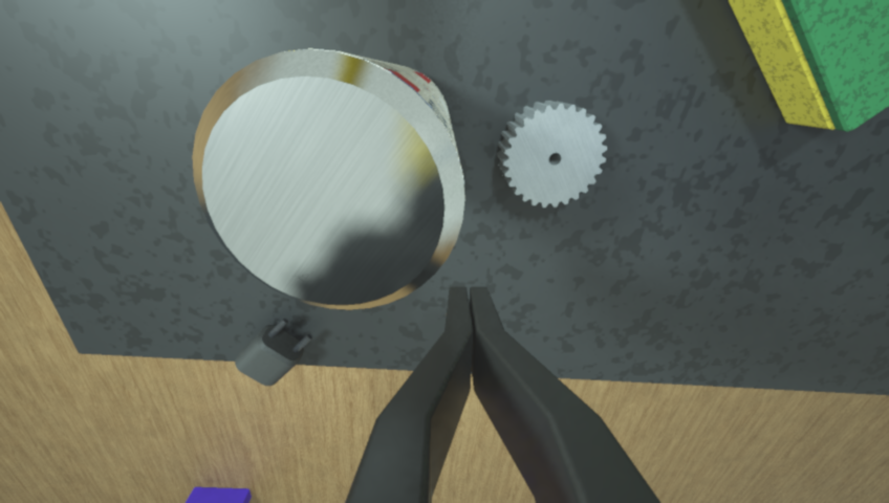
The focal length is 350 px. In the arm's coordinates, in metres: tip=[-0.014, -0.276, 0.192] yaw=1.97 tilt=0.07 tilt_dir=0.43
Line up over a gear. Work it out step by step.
Gear: pixel (547, 138)
Going straight down, the gripper lands at: (456, 220)
Gap right in the picture ≈ 0.041 m
Gap up in the picture ≈ 0.051 m
Picture right, in the arm's axes = (cos(yaw), sin(yaw)) = (cos(1.97), sin(1.97)) = (-0.389, 0.921)
Picture up, in the arm's axes = (-sin(yaw), cos(yaw)) = (-0.921, -0.389)
Move = gap right × picture right + gap up × picture up = 0.041 × (-0.389, 0.921) + 0.051 × (-0.921, -0.389) = (-0.063, 0.018) m
New position = tip + move = (-0.014, -0.276) + (-0.063, 0.018) = (-0.077, -0.258) m
Length of the move = √((-0.063)² + 0.018²) = 0.066 m
Lined up already (within 0.02 m)? 0.066 ≥ 0.02, so no
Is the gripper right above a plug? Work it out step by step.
Plug: pixel (270, 354)
Going straight down, the gripper lands at: (456, 220)
Gap right in the picture ≈ -0.120 m
Gap up in the picture ≈ -0.086 m
Picture right, in the arm's axes = (cos(yaw), sin(yaw)) = (cos(1.97), sin(1.97)) = (-0.389, 0.921)
Picture up, in the arm's axes = (-sin(yaw), cos(yaw)) = (-0.921, -0.389)
Move = gap right × picture right + gap up × picture up = -0.120 × (-0.389, 0.921) + (-0.086) × (-0.921, -0.389) = (0.126, -0.077) m
New position = tip + move = (-0.014, -0.276) + (0.126, -0.077) = (0.112, -0.353) m
Length of the move = √(0.126² + (-0.077)²) = 0.148 m
Lined up (within 0.02 m)? 0.148 ≥ 0.02, so no
